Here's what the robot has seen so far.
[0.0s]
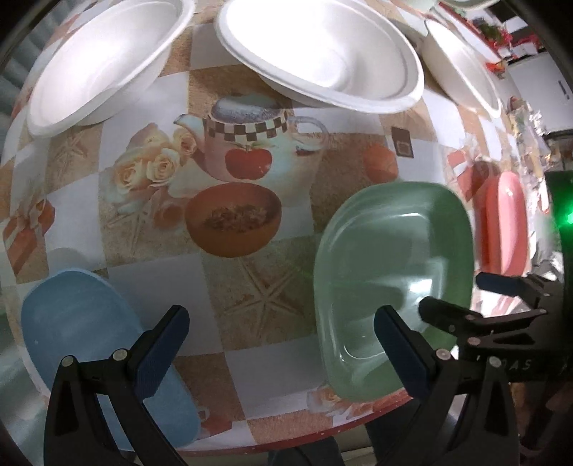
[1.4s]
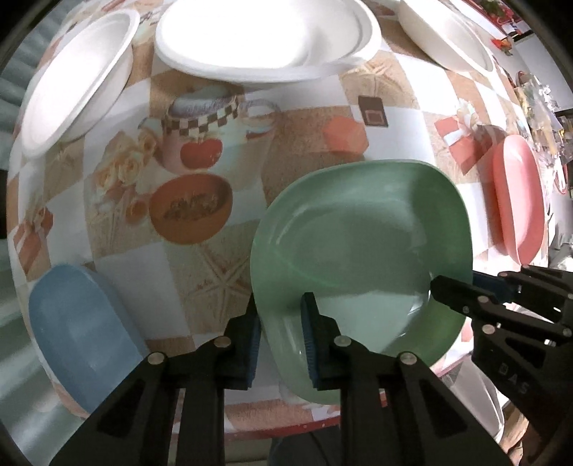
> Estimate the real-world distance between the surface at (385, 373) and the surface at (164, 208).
157 mm
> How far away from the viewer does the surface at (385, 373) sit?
62 mm
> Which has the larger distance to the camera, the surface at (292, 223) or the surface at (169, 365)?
the surface at (292, 223)
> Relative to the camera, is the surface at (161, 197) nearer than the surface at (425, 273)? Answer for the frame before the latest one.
yes
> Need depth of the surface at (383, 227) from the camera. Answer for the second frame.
145 mm
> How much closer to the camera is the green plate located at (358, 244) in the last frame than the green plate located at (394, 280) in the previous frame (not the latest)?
24 mm
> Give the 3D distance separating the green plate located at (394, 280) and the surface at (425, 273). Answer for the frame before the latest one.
42 mm
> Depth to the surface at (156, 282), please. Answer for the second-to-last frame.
128 mm
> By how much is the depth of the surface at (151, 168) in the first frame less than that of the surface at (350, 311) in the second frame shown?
24 mm
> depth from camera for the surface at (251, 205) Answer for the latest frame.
142 mm
